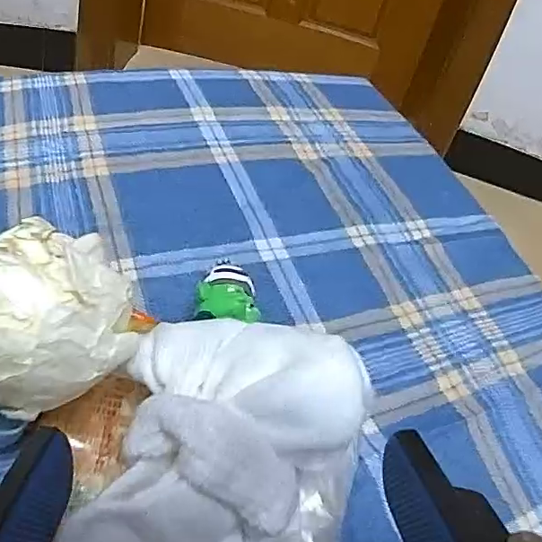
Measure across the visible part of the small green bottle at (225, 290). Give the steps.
True span ~ 2.2 cm
Edge pixels: (195, 288), (255, 292)
Span in the image = sqrt((255 - 195)**2 + (292 - 288)**2) = 60 px
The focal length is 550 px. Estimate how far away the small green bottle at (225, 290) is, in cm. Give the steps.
Distance from the camera = focal length * true span / span in the image = 550 * 2.2 / 60 = 20.2 cm
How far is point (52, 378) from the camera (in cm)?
12.2
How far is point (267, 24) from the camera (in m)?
1.36
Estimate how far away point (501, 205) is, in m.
1.31
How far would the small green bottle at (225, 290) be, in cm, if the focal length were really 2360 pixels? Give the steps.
Distance from the camera = focal length * true span / span in the image = 2360 * 2.2 / 60 = 86.5 cm
